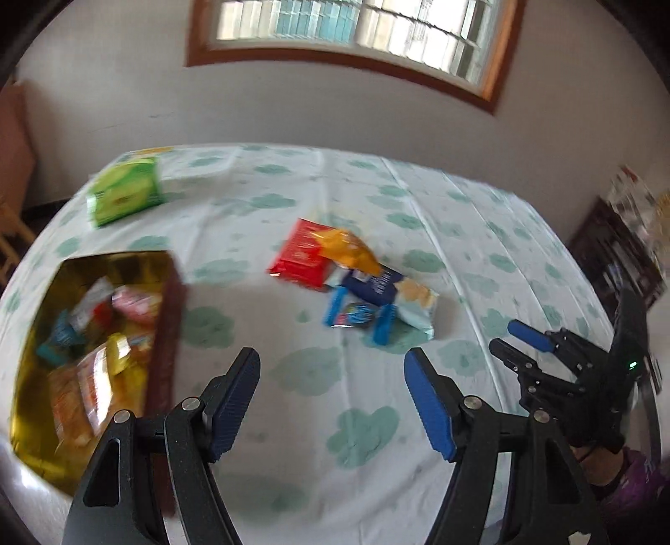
Estimate how far from the lens the red packet seen at (297, 256) is. 28.6 centimetres
closest to cam between the maroon toffee tin seen at (166, 331) and the green tissue pack seen at (124, 193)? the maroon toffee tin
How far apart, point to point, are the red packet seen at (297, 256) and pixel (225, 154)? 37.1 centimetres
